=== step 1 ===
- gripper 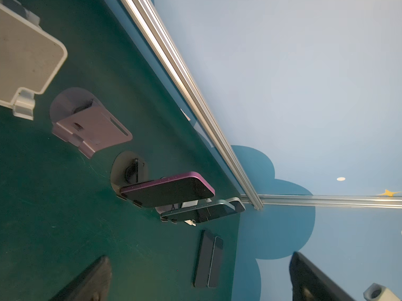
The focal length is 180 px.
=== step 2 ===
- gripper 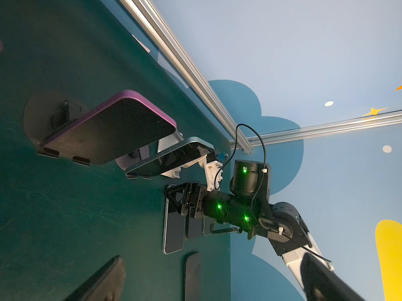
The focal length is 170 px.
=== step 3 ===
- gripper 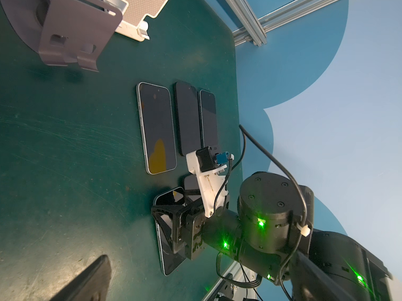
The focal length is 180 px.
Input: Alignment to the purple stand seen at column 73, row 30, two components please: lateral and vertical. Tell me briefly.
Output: About 11.7cm to the left and 11.5cm up.
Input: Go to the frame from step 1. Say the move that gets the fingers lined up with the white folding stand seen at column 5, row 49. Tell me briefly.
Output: Slide 16.4cm to the left and 9.9cm up.
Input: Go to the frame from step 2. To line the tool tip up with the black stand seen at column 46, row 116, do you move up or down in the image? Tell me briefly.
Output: Move up in the image.
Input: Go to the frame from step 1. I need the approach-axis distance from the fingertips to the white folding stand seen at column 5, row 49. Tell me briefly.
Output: Roughly 11.6cm ahead of the tips.
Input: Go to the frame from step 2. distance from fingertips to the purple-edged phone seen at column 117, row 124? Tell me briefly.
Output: Roughly 15.0cm.
